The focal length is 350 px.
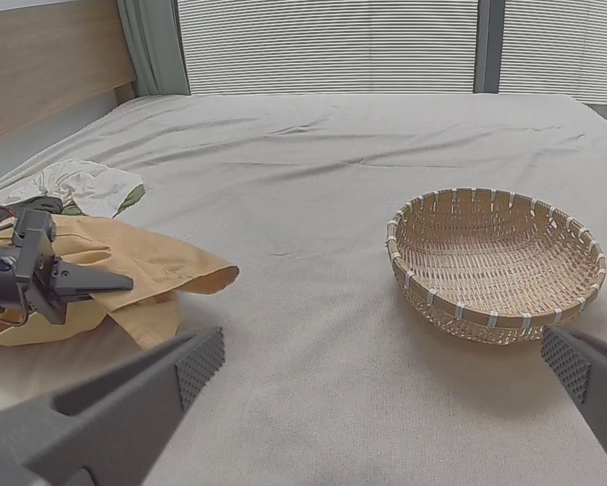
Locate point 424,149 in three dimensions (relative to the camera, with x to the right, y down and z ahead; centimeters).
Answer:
(29.0, -22.0, 78.2)

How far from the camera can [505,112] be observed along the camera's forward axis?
96.5 cm

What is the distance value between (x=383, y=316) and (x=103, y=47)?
1.580 m

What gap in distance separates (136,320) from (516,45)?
1.475 metres

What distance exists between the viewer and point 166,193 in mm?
757

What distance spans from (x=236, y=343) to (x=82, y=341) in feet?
0.675

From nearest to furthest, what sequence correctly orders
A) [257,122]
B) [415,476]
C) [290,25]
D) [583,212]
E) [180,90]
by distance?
[415,476] → [583,212] → [257,122] → [290,25] → [180,90]

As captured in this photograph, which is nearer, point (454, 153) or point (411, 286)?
point (411, 286)

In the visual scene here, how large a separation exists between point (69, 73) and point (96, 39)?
0.219 metres

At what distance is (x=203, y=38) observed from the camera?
1423 millimetres

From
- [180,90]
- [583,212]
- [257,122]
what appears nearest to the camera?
[583,212]

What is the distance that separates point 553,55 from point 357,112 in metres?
0.877

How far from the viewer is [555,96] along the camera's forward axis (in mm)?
1073

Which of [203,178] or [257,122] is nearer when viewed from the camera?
[203,178]

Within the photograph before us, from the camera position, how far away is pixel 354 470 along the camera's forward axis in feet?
0.968

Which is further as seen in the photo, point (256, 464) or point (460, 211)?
point (460, 211)

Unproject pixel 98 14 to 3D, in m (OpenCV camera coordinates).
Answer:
(-0.935, -0.896, 1.213)

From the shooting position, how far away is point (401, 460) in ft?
0.958

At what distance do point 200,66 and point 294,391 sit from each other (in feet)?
5.134

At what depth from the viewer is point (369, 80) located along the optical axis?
137.3cm

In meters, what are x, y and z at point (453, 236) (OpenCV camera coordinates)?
(0.228, -0.004, 0.506)

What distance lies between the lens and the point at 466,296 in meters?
0.434

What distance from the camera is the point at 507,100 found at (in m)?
1.066
